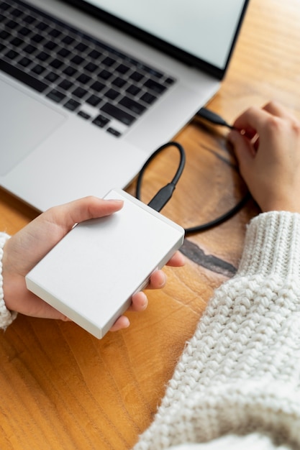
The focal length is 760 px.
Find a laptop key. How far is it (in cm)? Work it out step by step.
Position in the image: (118, 113)
Endpoints: (103, 106), (132, 121)
Size in the image = sqrt((132 - 103)**2 + (121 - 106)**2) = 33 px
Actual size ~ 3.4 cm
Depth = focal length * actual size / size in the image = 760 * 3.4 / 33 = 78.3 cm
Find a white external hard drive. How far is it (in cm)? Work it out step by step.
Position in the image: (105, 263)
Endpoints: (52, 305), (164, 217)
Size in the image = sqrt((164 - 52)**2 + (305 - 217)**2) = 142 px
Actual size ~ 11.5 cm
Depth = focal length * actual size / size in the image = 760 * 11.5 / 142 = 61.5 cm
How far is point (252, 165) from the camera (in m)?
0.748
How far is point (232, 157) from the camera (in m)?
0.777
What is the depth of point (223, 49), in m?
0.768
